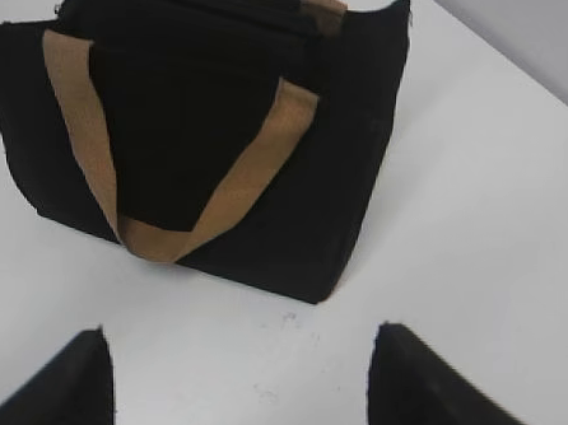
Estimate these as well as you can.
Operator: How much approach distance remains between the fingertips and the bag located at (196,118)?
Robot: About 25.8cm
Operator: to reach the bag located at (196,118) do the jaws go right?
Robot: No
